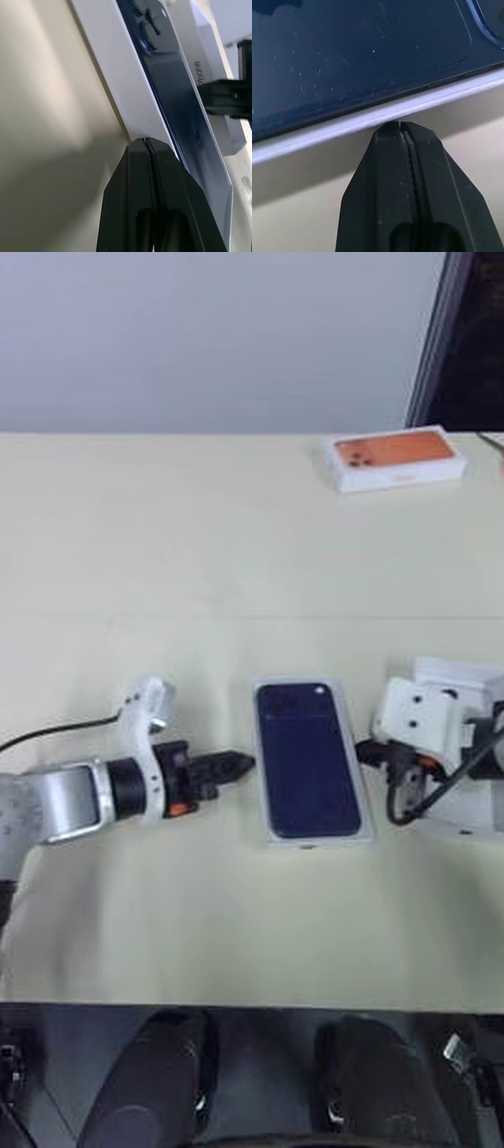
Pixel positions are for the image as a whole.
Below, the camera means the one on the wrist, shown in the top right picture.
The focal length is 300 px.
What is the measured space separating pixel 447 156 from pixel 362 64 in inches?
1.40

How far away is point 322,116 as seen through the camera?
83 mm

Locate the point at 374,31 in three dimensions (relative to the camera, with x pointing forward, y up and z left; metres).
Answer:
(0.091, 0.029, 0.001)

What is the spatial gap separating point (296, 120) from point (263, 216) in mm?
40

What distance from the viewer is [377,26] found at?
0.299 feet

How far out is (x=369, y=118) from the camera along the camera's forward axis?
88mm

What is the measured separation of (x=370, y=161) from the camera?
73 millimetres

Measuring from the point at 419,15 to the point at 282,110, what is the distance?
0.053m

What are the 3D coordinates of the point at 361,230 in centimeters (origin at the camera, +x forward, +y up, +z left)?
(5.9, -2.0, 0.3)

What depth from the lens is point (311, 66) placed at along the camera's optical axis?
0.084 metres

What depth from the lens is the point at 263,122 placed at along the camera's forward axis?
7.8 cm

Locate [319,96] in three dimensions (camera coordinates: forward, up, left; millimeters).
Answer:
(83, 8, 16)

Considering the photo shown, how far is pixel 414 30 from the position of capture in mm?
94

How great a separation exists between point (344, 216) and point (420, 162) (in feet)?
0.069

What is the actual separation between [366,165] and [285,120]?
1.00 inches

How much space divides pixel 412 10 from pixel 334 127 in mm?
45

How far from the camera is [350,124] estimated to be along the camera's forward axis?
0.289 feet

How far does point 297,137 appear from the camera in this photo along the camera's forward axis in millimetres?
85
